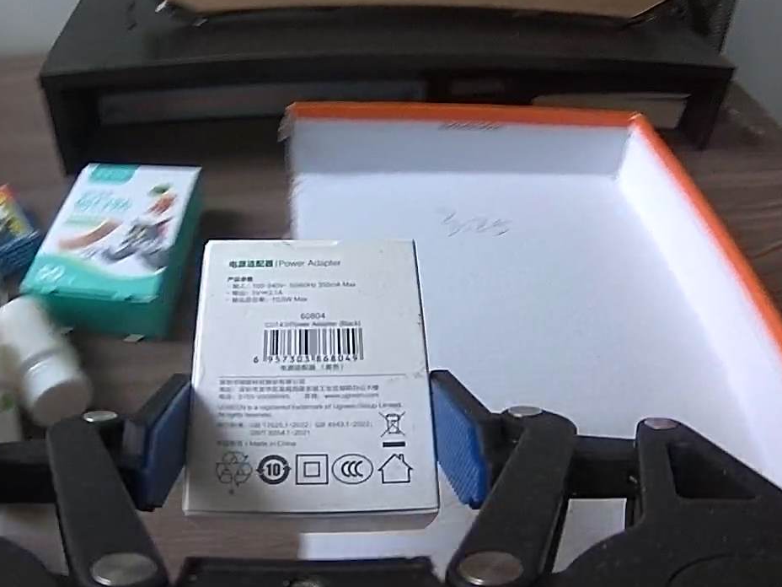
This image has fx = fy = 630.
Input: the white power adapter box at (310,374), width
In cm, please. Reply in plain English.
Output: For the white power adapter box at (310,374), the width is 5.1 centimeters.
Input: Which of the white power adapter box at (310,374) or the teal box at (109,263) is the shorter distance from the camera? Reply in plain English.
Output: Checking the white power adapter box at (310,374) against the teal box at (109,263), the one with less depth is the white power adapter box.
